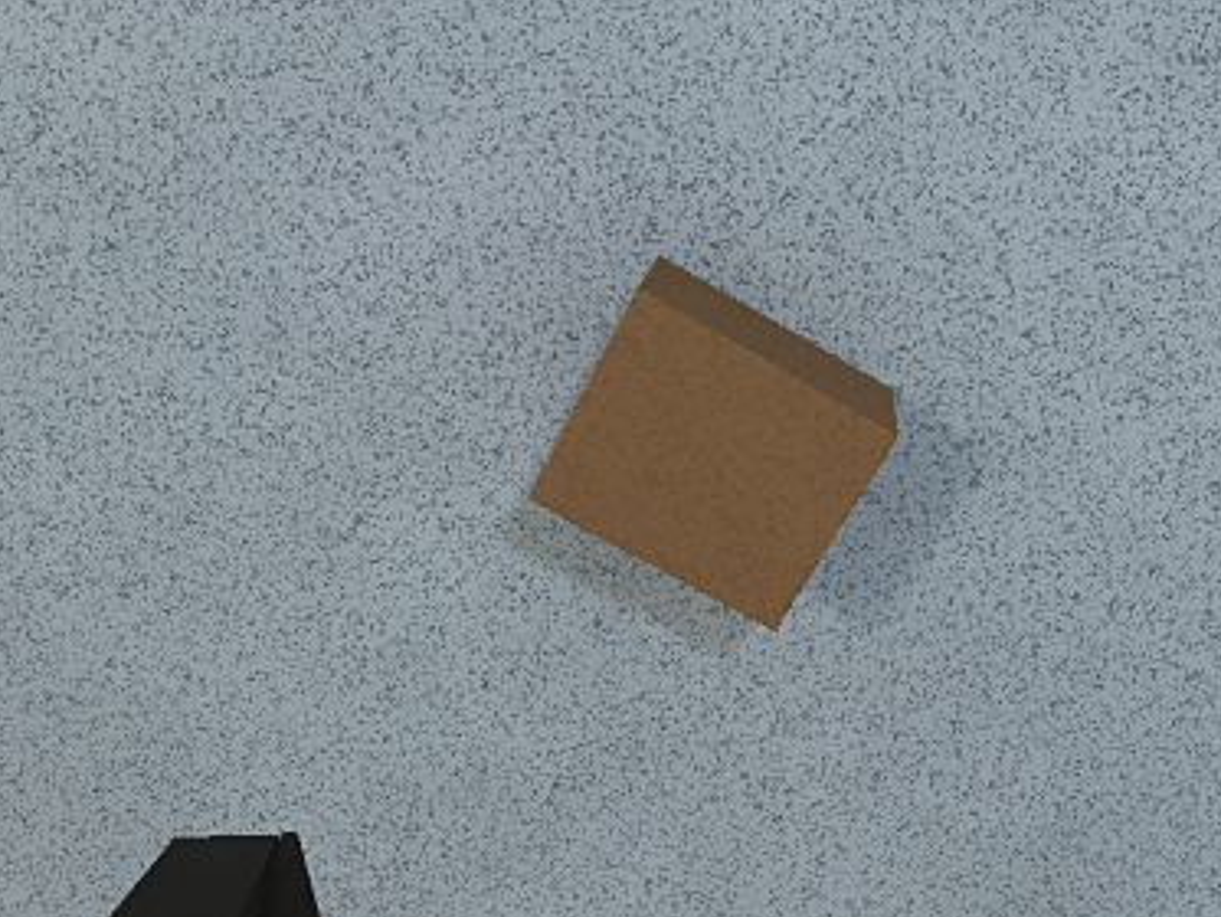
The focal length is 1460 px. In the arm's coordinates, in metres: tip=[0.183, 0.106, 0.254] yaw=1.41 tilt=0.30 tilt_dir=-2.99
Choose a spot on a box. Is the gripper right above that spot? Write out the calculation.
Box: pixel (718, 443)
Spot straight below the gripper: (841, 222)
Offset right in the image ~ -0.028 m
Offset up in the image ~ -0.047 m
Image right, in the arm's axes = (cos(yaw), sin(yaw)) = (cos(1.41), sin(1.41)) = (0.160, 0.987)
Image up, in the arm's axes = (-sin(yaw), cos(yaw)) = (-0.987, 0.160)
Move = offset right * image right + offset up * image up = -0.028 * (0.160, 0.987) + (-0.047) * (-0.987, 0.160) = (0.042, -0.035) m
Target = tip + move = (0.183, 0.106) + (0.042, -0.035) = (0.225, 0.071) m
Length of the move = sqrt(0.042**2 + (-0.035)**2) = 0.055 m
Lined up (within 0.02 m)? 0.055 >= 0.02, so no
